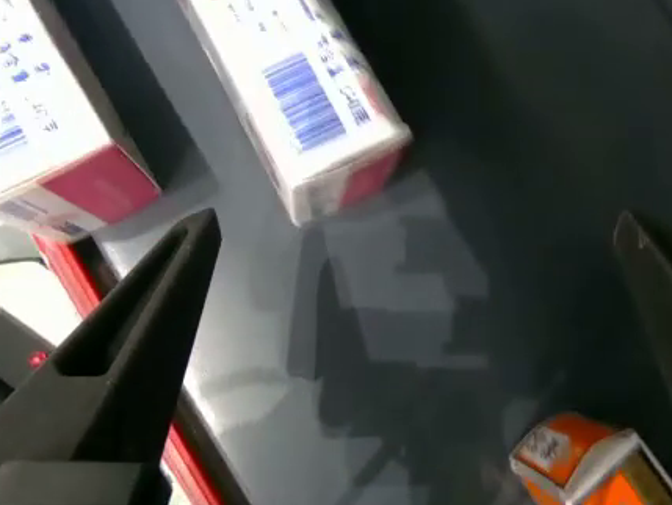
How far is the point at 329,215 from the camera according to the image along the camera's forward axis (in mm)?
217

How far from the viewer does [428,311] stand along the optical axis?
0.704 feet

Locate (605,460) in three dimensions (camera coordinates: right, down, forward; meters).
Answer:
(0.088, 0.068, 0.165)

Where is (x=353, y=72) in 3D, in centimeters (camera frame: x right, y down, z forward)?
(0.5, -5.7, 16.4)

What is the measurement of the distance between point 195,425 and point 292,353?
1.79 inches

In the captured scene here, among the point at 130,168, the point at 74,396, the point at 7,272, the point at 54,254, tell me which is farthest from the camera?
the point at 7,272

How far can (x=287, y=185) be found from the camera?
0.519ft

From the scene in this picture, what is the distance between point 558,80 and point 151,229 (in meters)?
0.20

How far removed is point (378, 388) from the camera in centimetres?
20.7

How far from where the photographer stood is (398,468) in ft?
0.66

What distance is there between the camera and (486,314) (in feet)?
0.71

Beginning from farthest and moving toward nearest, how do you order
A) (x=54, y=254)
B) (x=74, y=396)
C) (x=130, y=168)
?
1. (x=54, y=254)
2. (x=130, y=168)
3. (x=74, y=396)

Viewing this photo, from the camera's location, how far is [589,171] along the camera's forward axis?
0.23m

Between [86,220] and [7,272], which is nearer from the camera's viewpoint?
[86,220]

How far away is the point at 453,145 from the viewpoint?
0.23 m

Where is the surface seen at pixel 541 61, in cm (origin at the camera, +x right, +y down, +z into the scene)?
(9.9, -9.2, 24.2)

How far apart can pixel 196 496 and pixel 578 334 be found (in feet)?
0.56

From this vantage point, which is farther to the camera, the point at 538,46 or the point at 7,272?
the point at 7,272

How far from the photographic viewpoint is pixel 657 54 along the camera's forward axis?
0.25 m

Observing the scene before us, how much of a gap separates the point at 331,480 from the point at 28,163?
147 mm

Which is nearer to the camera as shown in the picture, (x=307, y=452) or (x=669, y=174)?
(x=307, y=452)

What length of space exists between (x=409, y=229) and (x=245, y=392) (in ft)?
0.30

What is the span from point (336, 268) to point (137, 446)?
132 mm
